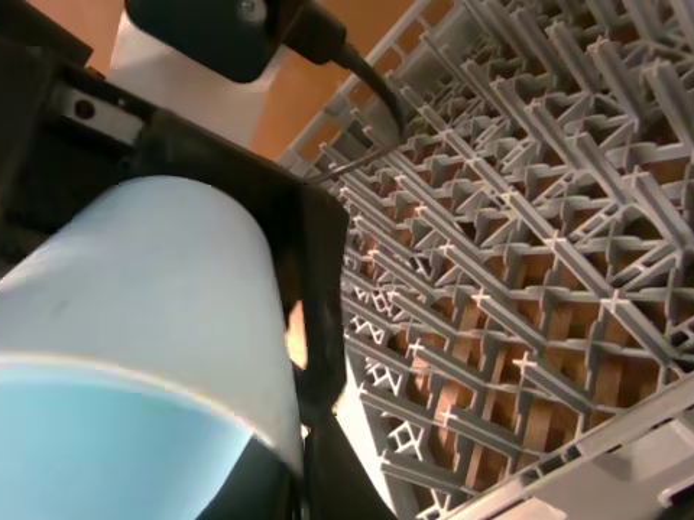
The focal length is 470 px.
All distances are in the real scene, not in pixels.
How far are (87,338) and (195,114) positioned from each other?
0.111m

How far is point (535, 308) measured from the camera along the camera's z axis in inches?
14.65

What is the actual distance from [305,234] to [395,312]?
325 millimetres

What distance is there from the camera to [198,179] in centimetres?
14.6

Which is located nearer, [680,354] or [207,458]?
[207,458]

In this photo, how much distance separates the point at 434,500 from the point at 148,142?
0.319m

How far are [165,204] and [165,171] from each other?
33mm

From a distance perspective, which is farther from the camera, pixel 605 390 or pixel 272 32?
pixel 605 390

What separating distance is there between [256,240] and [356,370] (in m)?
0.340

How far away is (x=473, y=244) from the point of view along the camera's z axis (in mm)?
420

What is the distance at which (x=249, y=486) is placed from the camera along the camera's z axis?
0.061 metres

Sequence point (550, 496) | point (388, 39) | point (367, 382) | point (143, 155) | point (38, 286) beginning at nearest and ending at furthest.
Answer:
point (38, 286) < point (143, 155) < point (550, 496) < point (367, 382) < point (388, 39)

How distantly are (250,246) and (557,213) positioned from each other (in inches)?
13.10

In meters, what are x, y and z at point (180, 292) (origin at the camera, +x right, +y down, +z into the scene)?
(-0.031, 0.006, 0.083)

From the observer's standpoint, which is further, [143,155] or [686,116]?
[686,116]

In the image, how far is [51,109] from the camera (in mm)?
130

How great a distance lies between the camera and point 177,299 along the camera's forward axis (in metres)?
0.081

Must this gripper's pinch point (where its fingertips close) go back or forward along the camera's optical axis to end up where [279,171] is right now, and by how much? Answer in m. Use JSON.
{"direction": "forward", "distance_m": 0.064}

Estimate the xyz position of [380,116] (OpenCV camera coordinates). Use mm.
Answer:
(41, -180, 592)

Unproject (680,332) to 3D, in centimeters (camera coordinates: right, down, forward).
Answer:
(19.3, 4.3, 29.2)

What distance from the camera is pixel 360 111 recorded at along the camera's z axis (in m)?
0.587

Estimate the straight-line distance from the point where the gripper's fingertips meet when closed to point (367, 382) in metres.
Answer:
0.342

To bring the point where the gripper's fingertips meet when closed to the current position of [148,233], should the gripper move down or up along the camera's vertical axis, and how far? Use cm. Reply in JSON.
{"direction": "up", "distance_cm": 4.0}

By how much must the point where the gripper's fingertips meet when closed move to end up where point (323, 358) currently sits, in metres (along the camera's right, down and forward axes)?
(0.004, -0.010, 0.023)

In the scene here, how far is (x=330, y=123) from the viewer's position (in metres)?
0.594

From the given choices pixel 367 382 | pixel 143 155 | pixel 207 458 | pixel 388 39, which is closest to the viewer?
pixel 207 458

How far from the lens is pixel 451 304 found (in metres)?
0.426
